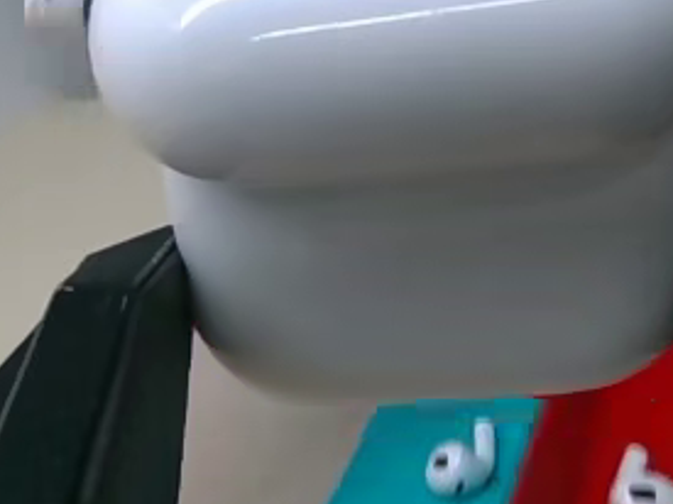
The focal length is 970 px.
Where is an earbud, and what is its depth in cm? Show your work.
Location: (461, 470)
Endpoints: (429, 487), (494, 444)
Apparent span = √((494 − 429)² + (487 − 444)²) = 78 px
Real span ≈ 2.2 cm
Distance = focal length × real span / apparent span = 970 × 2.2 / 78 = 27.4 cm
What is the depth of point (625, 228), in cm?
8.4
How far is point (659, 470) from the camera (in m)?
0.25
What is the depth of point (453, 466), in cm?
26.7
